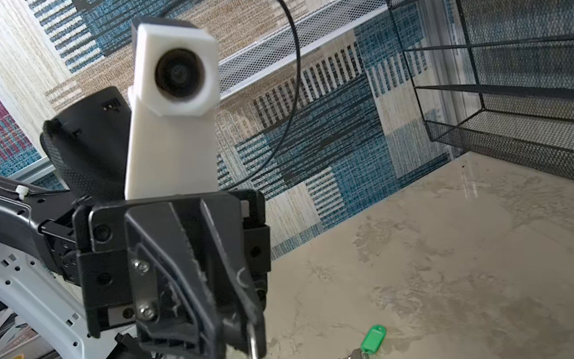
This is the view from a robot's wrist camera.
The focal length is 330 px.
**Question:** Find the distance between the keys located at (361, 348) and the camera. A rough figure will do. Answer in a sentence.
**Answer:** The distance between the lens and the keys located at (361, 348) is 441 mm.

**Question:** Who's farther from the camera here, the spot at pixel (247, 245) or the spot at pixel (100, 307)? Answer in a sentence.
**Answer:** Of the spot at pixel (247, 245) and the spot at pixel (100, 307), the more distant from the viewpoint is the spot at pixel (247, 245).

**Question:** Say which is more distant from the camera: the spot at pixel (408, 274) or the spot at pixel (175, 137). Answer in a sentence.
**Answer:** Depth comparison of the spot at pixel (408, 274) and the spot at pixel (175, 137): the farther is the spot at pixel (408, 274).

**Question:** Any idea how far the keys located at (361, 348) is from the spot at pixel (408, 274)? A rough figure will do. Answer in a sentence.
**Answer:** The keys located at (361, 348) and the spot at pixel (408, 274) are 147 mm apart.

**Question:** distance from the spot at pixel (175, 137) to the spot at pixel (76, 85)? A rough figure will do. Answer in a sentence.
**Answer:** As the crow flies, the spot at pixel (175, 137) to the spot at pixel (76, 85) is 590 mm.

**Question:** If you measured from the camera, how much farther would the spot at pixel (374, 145) be than the spot at pixel (112, 182)? A rough figure will do. Answer in a sentence.
**Answer:** Taking the spot at pixel (112, 182) as the reference, the spot at pixel (374, 145) is farther away by 581 mm.

